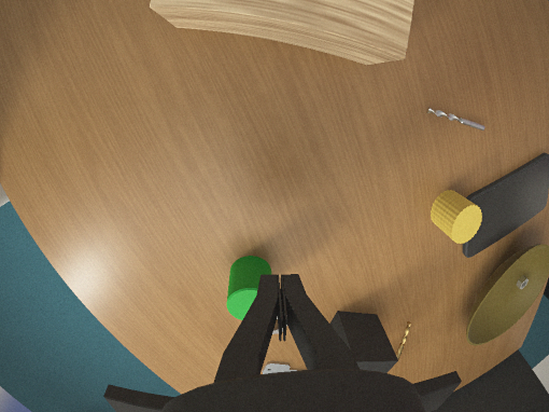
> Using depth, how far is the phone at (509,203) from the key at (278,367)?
Best guess: 29.0 cm.
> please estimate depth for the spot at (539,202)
Roughly 20.3 cm.
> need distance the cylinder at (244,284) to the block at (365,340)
I'd say 12.1 cm.
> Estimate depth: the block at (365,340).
Roughly 20.7 cm from the viewpoint.
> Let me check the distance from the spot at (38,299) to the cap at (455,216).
Approximately 175.1 cm.
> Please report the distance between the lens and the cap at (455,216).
The depth is 17.1 cm.
